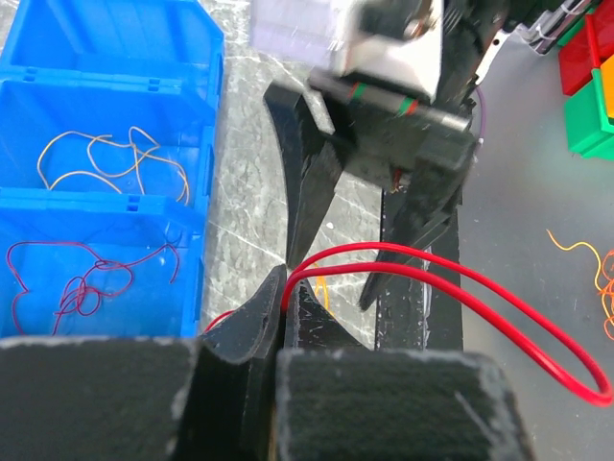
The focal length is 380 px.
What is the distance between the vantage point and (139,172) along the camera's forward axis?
20.24 inches

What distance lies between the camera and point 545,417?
478mm

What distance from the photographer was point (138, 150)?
521mm

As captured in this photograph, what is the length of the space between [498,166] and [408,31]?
0.546 metres

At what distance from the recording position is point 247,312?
9.8 centimetres

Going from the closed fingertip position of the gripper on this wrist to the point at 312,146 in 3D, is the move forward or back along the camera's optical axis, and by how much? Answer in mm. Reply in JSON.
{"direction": "forward", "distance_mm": 54}

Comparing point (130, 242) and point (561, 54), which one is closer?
point (130, 242)

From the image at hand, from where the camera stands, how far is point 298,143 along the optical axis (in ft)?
0.637

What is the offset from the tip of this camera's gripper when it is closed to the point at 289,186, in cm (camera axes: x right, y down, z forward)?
(-0.4, -4.4, 7.0)

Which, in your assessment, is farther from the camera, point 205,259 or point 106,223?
point 205,259

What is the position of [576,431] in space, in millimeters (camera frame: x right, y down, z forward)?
(347, 255, 478)

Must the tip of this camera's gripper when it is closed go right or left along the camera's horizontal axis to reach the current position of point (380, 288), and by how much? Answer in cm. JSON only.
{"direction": "right", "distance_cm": 5.0}

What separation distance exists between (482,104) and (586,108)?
0.163 m

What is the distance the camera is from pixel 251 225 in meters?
0.515

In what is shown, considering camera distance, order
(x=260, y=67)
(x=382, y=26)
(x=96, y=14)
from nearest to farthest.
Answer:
(x=382, y=26) → (x=96, y=14) → (x=260, y=67)

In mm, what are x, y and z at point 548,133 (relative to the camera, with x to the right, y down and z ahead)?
(418, -172, 641)

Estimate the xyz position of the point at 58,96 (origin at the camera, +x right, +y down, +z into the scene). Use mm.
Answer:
(-293, -161, 440)

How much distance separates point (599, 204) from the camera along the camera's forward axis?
1.983 feet

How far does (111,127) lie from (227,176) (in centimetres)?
16.4

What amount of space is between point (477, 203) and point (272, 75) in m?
0.380

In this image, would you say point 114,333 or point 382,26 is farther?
point 114,333

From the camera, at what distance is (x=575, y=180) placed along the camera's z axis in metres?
0.613

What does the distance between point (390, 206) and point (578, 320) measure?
313mm

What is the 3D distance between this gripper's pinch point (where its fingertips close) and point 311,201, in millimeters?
91

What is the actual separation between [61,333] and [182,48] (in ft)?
1.399

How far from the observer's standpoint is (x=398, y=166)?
0.206 m

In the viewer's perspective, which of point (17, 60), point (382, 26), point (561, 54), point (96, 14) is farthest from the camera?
point (561, 54)
